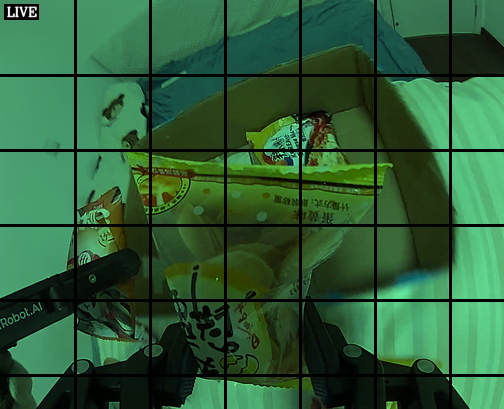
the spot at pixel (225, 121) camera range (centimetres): 33.7
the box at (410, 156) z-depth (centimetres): 21.1
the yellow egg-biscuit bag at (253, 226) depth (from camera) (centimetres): 7.0
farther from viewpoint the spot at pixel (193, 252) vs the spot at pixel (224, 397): spot at pixel (224, 397)
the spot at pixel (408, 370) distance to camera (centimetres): 5.8
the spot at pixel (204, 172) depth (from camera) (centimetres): 6.7
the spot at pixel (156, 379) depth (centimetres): 5.9
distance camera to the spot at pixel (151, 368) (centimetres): 6.0
